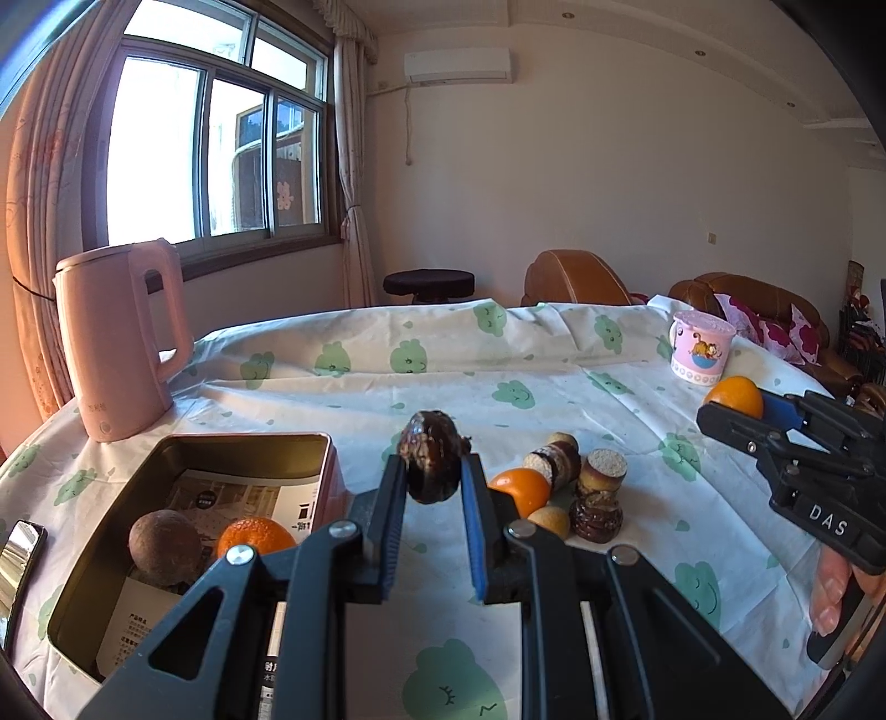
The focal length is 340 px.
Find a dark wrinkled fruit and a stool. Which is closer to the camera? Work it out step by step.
Dark wrinkled fruit: pixel (433, 462), depth ≈ 11.5 cm
Stool: pixel (429, 283), depth ≈ 200.1 cm
Compare the depths: 11.5 < 200.1
Closer: dark wrinkled fruit
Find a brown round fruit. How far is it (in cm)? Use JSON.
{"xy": [165, 545], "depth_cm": 12.5}
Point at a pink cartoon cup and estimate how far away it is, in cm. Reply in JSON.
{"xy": [700, 354], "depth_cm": 35.0}
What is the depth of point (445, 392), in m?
0.362
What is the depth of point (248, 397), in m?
0.335
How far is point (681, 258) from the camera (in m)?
2.042
